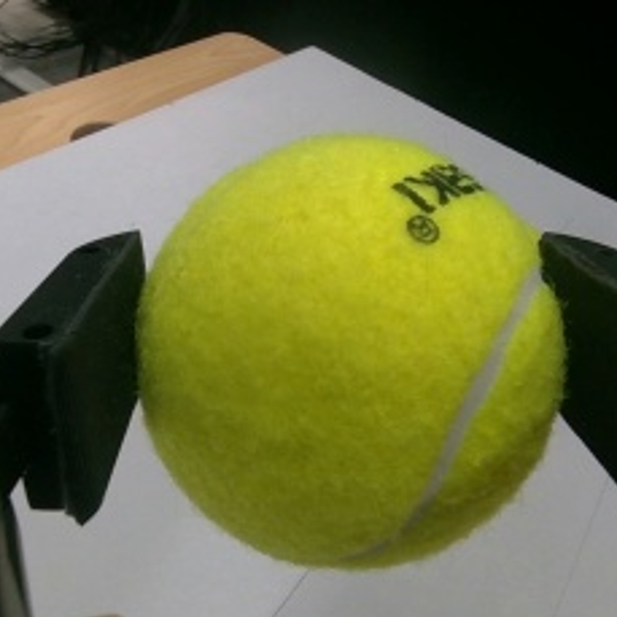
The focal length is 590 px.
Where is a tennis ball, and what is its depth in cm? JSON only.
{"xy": [351, 330], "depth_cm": 7.6}
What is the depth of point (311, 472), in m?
0.08
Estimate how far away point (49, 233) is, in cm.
34.3
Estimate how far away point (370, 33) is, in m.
1.20
